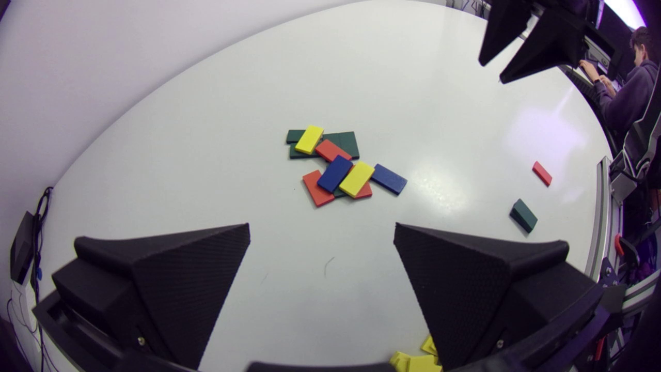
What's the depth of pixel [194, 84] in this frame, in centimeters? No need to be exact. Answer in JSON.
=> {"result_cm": 43}
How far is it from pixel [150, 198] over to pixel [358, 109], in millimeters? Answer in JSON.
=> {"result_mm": 339}
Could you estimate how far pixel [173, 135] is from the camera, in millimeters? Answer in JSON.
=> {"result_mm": 346}
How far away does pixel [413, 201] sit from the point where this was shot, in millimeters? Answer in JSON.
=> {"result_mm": 247}
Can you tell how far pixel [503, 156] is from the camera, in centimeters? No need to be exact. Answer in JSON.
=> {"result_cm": 27}
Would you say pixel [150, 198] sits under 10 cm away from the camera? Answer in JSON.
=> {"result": false}
